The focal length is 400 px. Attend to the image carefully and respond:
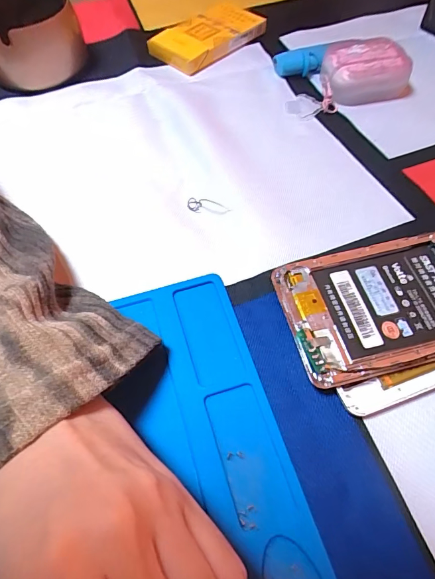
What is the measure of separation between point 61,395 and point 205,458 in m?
0.07

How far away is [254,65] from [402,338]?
0.28m

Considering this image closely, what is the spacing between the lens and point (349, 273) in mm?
221

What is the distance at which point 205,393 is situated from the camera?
19.7 centimetres

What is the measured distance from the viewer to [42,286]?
7.31 inches

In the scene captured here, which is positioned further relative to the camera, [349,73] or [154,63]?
[154,63]

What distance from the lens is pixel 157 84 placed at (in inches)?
13.58

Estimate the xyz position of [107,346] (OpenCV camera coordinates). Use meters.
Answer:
(-0.049, 0.025, 0.176)

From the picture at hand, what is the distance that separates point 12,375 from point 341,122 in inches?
11.63

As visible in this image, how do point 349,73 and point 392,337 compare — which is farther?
point 349,73

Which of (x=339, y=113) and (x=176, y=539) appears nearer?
(x=176, y=539)

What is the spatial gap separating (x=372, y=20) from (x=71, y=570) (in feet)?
1.59

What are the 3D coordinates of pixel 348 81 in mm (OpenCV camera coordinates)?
(102, -162, 307)

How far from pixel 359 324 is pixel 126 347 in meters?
0.12

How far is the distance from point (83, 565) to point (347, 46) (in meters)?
0.37

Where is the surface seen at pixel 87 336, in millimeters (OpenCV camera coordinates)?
(-57, 21, 175)

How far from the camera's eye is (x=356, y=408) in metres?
0.19

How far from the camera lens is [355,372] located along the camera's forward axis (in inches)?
7.48

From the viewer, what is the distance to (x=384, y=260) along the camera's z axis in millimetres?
224

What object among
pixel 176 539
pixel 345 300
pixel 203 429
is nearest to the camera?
pixel 176 539

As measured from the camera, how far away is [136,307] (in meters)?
0.23

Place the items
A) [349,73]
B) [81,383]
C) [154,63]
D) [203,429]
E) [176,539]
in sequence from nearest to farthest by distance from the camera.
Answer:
[176,539]
[81,383]
[203,429]
[349,73]
[154,63]

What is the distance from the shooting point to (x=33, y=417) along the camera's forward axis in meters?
0.15
